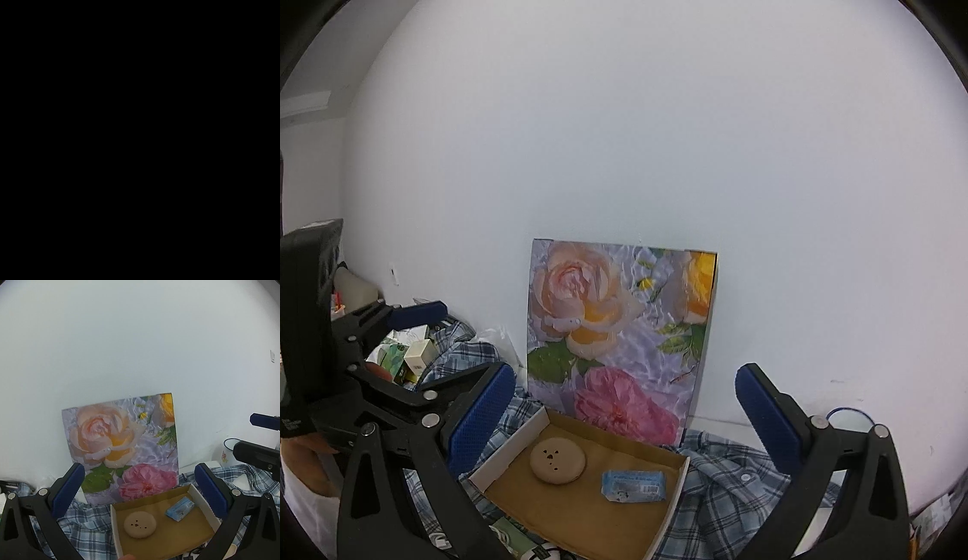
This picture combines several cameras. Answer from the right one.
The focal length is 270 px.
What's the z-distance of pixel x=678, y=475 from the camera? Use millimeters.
approximately 295 millimeters
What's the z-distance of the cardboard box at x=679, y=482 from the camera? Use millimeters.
approximately 262 millimeters
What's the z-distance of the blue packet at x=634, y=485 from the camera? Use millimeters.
approximately 265 millimeters
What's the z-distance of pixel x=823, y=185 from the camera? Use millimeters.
approximately 255 millimeters
